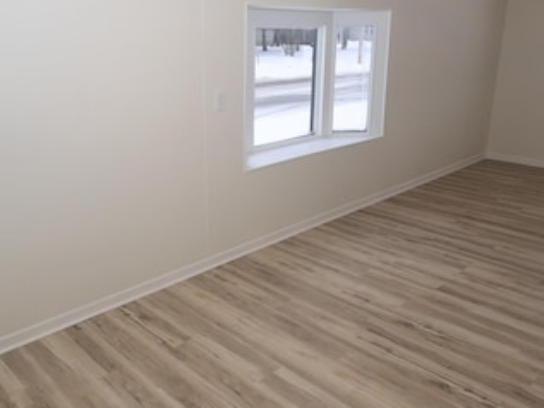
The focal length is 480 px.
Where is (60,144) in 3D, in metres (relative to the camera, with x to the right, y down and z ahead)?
(-1.10, -0.31, 2.36)

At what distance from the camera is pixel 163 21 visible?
2639mm

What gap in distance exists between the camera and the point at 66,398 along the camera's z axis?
2.13 m

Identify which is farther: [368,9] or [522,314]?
[368,9]

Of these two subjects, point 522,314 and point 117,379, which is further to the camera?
point 522,314

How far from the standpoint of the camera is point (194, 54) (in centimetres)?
286

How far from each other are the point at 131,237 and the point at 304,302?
44.5 inches

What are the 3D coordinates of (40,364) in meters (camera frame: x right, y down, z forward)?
(-1.17, 0.80, 2.34)

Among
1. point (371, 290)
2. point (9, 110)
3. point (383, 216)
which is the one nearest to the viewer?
point (9, 110)

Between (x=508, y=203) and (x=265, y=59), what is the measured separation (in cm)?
288

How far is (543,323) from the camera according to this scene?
2.94m

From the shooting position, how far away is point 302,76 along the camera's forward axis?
13.5 ft

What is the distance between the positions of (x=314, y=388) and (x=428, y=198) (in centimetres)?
317

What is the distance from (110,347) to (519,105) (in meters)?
5.71

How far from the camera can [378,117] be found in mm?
4578

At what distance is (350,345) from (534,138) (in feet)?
15.7

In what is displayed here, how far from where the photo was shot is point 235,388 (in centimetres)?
228

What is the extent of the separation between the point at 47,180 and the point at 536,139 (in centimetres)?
585

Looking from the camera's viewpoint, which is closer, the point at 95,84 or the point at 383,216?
the point at 95,84

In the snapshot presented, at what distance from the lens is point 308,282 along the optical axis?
129 inches

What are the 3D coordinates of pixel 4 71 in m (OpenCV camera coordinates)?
(-1.24, -0.62, 2.07)

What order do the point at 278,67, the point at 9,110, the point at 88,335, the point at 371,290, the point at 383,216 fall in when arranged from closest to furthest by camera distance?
1. the point at 9,110
2. the point at 88,335
3. the point at 371,290
4. the point at 278,67
5. the point at 383,216

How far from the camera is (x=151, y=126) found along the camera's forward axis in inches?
108
